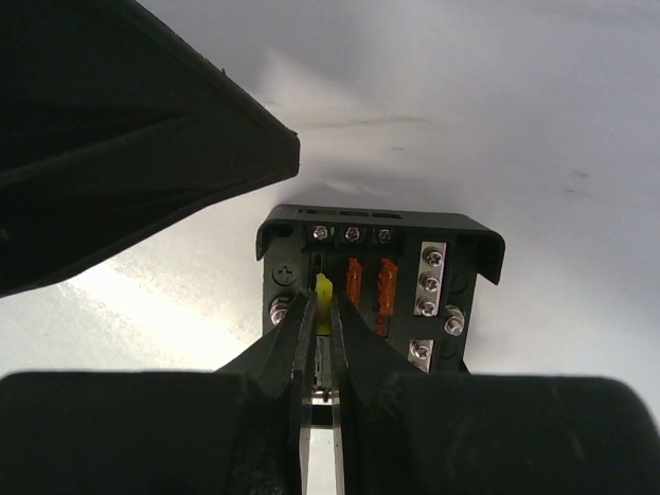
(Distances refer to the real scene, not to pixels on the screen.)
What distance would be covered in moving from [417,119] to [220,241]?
9.5 centimetres

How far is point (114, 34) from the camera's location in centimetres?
7.4

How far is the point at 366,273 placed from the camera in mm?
154

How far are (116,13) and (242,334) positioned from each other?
5.58 inches

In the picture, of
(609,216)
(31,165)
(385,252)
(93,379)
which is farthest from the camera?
(609,216)

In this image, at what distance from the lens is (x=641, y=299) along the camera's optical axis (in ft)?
0.613

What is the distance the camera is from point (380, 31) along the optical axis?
0.510ft

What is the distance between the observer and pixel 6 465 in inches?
1.14

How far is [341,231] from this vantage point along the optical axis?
0.151 meters

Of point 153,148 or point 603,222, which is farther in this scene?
point 603,222

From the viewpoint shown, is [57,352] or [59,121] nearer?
[59,121]

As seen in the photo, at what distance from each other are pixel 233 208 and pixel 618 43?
6.40 inches

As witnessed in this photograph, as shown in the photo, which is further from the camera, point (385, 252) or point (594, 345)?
point (594, 345)

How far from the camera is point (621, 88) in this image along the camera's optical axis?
0.531ft

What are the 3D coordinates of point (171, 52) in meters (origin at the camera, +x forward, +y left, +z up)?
(0.081, 0.031, 0.038)

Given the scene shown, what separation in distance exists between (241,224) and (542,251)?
131mm

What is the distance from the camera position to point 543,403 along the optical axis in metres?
0.032

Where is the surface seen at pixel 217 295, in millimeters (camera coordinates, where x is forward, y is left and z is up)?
(184, 50, -21)

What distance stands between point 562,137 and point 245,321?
0.507 ft

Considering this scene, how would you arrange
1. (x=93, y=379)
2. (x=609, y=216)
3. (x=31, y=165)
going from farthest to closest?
(x=609, y=216) > (x=31, y=165) > (x=93, y=379)

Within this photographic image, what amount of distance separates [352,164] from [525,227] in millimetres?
79

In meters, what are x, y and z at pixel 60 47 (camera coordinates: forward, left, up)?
(0.070, 0.046, 0.034)

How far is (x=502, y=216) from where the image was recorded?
176 millimetres
